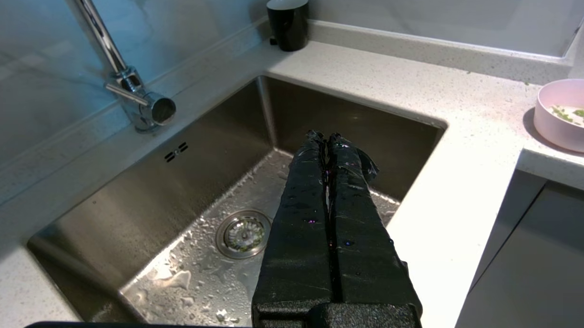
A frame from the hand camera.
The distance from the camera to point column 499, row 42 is 21 in.
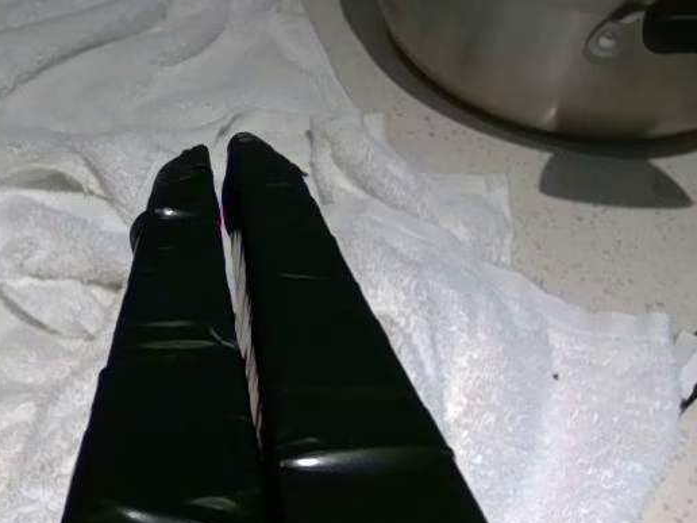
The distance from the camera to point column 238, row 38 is 20 in.
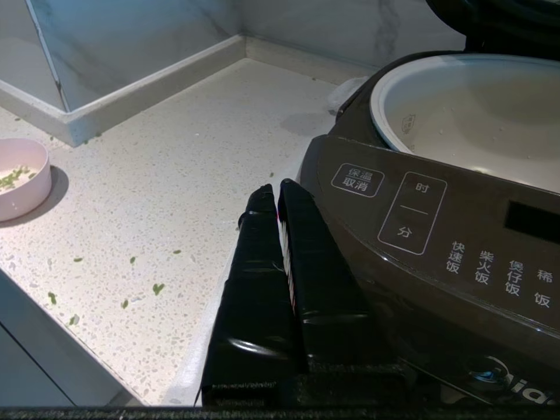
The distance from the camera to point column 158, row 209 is 17 in.
